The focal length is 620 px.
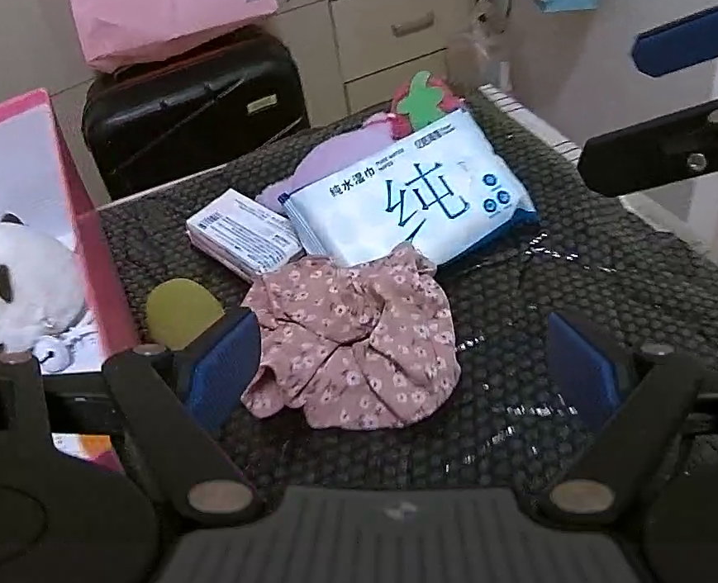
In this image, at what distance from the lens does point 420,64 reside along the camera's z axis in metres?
1.281

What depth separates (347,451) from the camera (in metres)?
0.276

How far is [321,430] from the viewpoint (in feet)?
0.936

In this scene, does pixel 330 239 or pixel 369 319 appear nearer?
pixel 369 319

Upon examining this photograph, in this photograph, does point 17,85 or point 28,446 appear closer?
point 28,446

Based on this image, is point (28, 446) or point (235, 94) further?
point (235, 94)

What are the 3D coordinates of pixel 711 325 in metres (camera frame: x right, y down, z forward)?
(0.179, 0.024, 0.281)

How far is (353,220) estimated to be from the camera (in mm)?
325

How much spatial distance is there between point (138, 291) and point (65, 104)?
80.3cm

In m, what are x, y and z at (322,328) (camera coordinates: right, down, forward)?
(-0.017, 0.017, 0.285)

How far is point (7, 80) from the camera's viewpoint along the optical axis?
35.87 inches

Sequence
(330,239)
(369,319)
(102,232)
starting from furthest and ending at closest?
(102,232), (330,239), (369,319)

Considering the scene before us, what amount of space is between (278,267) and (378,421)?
108mm

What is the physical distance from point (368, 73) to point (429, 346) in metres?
1.074

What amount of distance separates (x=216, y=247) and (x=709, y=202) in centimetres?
85.9

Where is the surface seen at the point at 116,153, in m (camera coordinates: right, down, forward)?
(-0.369, -0.197, 0.869)

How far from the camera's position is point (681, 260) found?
323mm

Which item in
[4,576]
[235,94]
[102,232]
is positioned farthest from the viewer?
[235,94]

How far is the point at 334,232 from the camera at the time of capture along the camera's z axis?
1.058 ft

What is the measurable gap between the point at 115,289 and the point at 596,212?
0.282 m

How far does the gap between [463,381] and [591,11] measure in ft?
2.865

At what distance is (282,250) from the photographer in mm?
344

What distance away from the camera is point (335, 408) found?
27.9 cm
